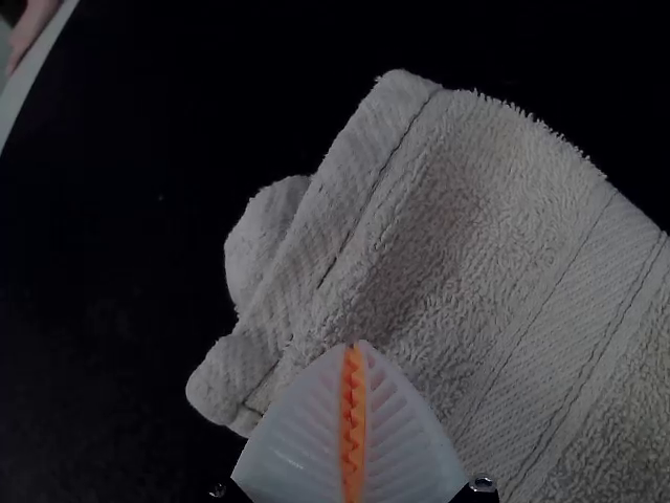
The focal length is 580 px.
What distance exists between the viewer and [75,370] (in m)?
0.27

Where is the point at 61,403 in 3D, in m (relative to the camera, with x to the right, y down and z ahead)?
(-0.152, 0.076, 0.269)

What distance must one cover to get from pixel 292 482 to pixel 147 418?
5.57 inches

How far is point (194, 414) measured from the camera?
0.700 ft

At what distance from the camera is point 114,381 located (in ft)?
0.81

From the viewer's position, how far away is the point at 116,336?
0.26 m

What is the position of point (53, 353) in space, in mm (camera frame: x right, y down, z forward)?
(-163, 52, 286)

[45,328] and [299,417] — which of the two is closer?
[299,417]

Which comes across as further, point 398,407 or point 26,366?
point 26,366

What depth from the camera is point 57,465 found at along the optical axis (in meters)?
0.26

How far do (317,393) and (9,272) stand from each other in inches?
13.09

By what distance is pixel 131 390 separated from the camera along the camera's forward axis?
0.24 m

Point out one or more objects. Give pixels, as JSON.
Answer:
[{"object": "towel", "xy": [487, 199]}]

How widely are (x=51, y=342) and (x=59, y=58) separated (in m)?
0.30

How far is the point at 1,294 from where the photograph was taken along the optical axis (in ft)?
1.16

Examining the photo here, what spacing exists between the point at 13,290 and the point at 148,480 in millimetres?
206

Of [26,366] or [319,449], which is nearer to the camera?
[319,449]

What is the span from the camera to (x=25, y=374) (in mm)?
300
